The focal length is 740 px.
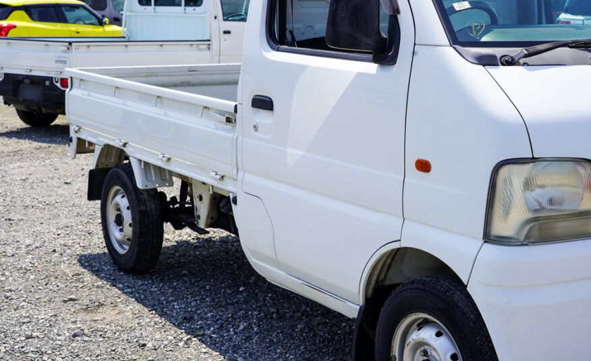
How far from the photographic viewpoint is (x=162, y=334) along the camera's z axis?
4.34 m

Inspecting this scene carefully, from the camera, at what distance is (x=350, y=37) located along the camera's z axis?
305 centimetres

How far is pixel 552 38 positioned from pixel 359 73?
0.80 meters

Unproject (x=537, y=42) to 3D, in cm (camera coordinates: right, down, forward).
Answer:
(97, -55, 296)

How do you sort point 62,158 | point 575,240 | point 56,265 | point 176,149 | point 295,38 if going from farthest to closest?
point 62,158 > point 56,265 > point 176,149 > point 295,38 > point 575,240

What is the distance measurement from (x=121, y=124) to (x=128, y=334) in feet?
4.69

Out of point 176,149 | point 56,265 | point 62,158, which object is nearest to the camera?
point 176,149

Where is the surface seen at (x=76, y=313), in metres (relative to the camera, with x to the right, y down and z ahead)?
(-1.38, 0.84, 4.67)

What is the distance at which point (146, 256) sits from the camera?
5.15 metres

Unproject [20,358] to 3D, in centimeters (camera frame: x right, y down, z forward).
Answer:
(-150, 97, 405)

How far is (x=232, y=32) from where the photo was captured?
1019 centimetres

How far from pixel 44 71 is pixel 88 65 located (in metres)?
0.80

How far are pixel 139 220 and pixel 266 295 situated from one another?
1.01 meters

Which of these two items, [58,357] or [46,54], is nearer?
[58,357]

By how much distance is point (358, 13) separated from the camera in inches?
119

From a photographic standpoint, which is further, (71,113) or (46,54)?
(46,54)

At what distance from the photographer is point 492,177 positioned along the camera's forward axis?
8.45 feet

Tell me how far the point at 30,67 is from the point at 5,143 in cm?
123

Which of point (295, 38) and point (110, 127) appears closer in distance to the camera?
point (295, 38)

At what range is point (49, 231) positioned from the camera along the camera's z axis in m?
6.32

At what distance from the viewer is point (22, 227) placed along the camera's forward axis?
21.2 feet

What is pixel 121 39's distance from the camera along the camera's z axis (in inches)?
417

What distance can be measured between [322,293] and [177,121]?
1.49 meters
